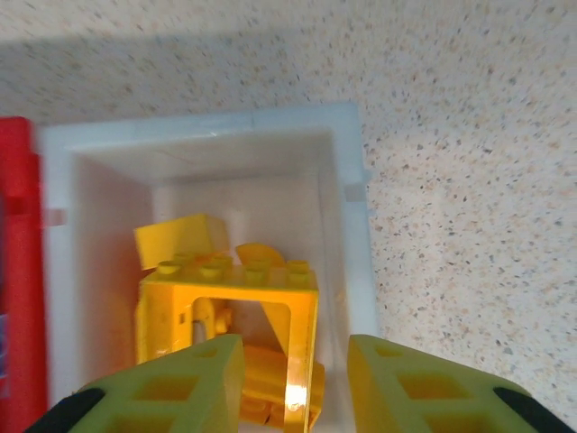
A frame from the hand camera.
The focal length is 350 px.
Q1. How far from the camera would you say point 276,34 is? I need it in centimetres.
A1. 21.7 cm

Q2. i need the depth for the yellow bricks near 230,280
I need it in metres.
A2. 0.144 m

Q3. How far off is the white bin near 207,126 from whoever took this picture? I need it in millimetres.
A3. 133 mm

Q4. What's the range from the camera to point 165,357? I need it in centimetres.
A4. 7.5 cm

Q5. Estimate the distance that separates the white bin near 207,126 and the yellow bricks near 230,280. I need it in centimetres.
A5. 6.1 cm

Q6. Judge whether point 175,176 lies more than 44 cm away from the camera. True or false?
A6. false

